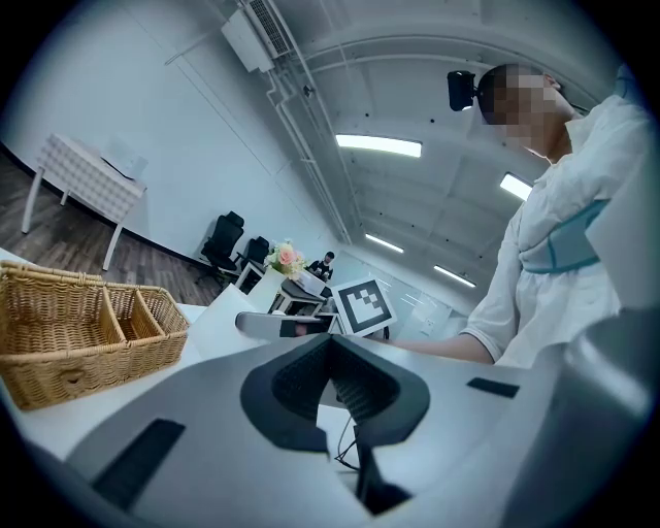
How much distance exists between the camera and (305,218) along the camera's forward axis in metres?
4.013

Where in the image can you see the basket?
(72,340)

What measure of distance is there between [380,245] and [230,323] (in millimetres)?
5806

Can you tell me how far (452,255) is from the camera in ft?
12.809

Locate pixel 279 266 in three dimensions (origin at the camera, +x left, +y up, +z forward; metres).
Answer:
(0.157, -0.017, 0.478)

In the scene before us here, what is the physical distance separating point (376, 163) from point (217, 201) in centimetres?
319.8

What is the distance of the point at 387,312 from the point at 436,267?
4.418m

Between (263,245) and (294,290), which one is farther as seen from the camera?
(263,245)

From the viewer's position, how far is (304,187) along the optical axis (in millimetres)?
3486

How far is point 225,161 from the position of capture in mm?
1893

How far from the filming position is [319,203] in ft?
13.752

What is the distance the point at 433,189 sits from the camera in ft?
8.898

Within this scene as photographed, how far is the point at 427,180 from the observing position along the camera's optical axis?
2633 millimetres

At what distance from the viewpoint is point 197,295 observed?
1605mm

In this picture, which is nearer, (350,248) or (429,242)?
(429,242)

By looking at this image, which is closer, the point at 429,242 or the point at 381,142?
the point at 381,142

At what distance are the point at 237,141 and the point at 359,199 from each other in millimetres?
3717

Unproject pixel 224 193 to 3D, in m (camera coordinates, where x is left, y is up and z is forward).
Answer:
(1.701, 1.095, 2.124)
